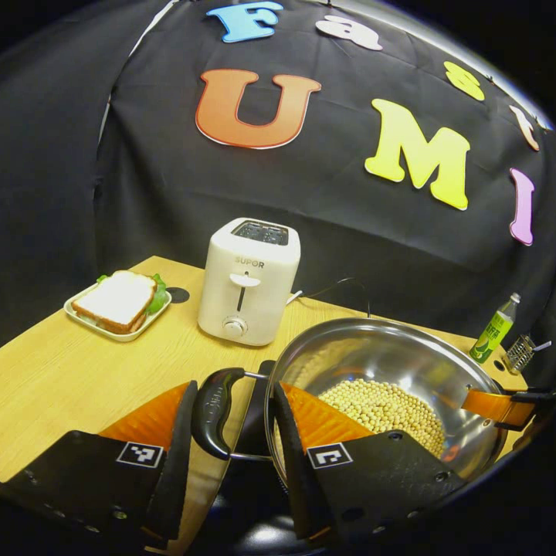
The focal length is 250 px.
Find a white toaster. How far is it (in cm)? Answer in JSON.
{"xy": [253, 252], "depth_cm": 29.2}
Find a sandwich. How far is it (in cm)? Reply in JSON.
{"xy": [126, 298], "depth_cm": 32.6}
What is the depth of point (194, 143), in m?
0.508
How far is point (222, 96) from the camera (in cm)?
44.9
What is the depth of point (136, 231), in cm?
62.3
